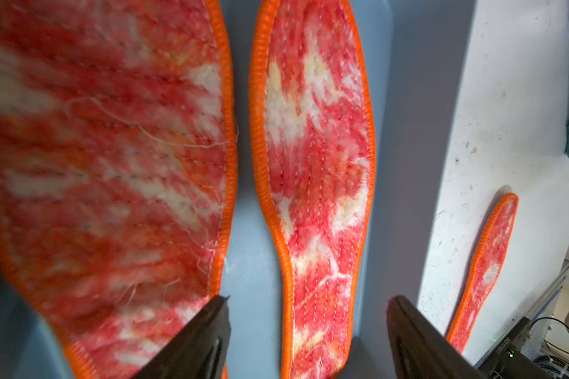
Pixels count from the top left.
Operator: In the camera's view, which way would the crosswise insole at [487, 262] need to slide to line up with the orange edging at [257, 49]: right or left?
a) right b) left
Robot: b) left
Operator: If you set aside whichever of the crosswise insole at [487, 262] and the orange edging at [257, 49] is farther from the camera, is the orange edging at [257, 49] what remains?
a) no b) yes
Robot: b) yes
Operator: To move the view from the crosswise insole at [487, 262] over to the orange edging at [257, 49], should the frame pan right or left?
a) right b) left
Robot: b) left
